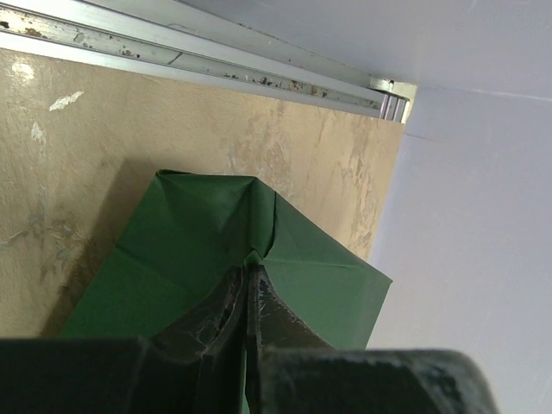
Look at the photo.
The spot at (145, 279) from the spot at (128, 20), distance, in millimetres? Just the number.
129

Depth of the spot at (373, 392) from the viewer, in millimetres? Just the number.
30

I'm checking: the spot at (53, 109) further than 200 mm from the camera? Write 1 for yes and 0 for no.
0

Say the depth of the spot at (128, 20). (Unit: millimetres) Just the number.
183

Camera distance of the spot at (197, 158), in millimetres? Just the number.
215

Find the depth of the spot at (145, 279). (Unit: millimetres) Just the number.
175

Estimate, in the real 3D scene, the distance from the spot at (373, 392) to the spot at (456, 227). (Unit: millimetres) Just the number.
496

